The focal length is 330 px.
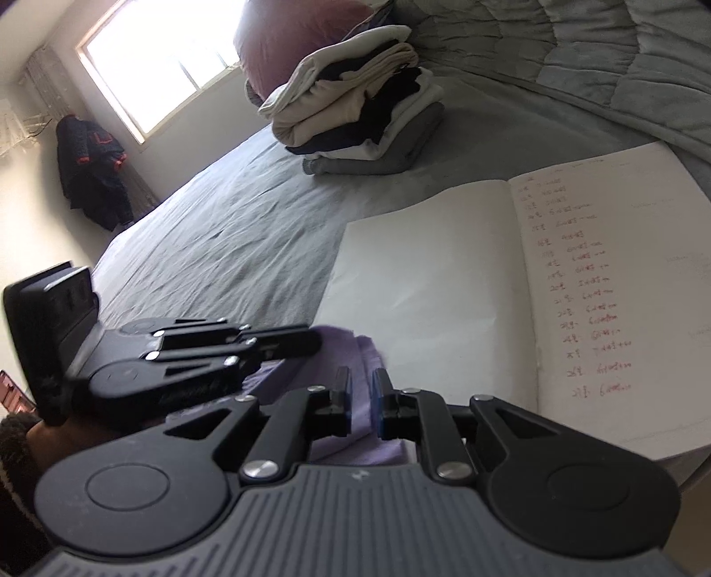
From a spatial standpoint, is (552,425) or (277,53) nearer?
(552,425)

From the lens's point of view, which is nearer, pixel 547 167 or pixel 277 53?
pixel 547 167

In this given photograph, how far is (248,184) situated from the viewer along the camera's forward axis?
2.394 feet

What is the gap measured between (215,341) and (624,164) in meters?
0.35

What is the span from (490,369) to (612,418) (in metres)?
0.07

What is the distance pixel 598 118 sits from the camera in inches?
9.29

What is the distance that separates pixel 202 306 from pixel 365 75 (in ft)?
1.17

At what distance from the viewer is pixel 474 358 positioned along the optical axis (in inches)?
6.62

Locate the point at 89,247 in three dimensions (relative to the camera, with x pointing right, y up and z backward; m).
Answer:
(-2.257, 0.398, -2.088)

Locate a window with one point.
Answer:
(155, 58)

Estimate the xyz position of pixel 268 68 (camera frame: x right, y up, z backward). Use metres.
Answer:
(-0.233, 0.593, -0.695)

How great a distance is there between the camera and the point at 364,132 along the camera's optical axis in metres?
0.36

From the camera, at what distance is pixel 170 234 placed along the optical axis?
0.88 m

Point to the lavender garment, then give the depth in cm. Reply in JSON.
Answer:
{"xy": [347, 355], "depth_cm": 21.3}

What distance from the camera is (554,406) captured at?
135 mm

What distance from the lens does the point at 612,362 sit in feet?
0.42

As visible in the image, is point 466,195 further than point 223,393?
Yes

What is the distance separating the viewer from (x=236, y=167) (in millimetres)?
1020

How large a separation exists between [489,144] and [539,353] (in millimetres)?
265
